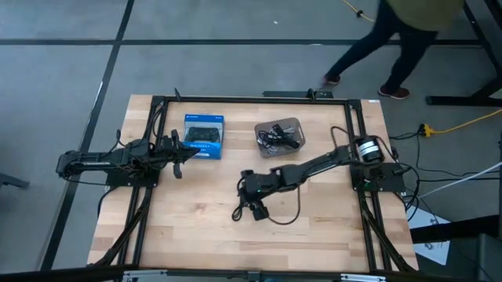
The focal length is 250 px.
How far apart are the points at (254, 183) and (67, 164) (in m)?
0.65
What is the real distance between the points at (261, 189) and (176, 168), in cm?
29.8
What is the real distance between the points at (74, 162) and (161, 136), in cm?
31.0
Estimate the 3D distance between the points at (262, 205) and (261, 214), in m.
0.05
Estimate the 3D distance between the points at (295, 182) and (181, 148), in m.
0.42
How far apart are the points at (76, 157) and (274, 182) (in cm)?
68.2
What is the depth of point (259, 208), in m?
0.86
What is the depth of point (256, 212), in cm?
85.7
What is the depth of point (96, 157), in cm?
86.0
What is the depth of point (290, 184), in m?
0.78
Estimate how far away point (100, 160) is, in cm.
85.6
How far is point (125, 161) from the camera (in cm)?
85.0
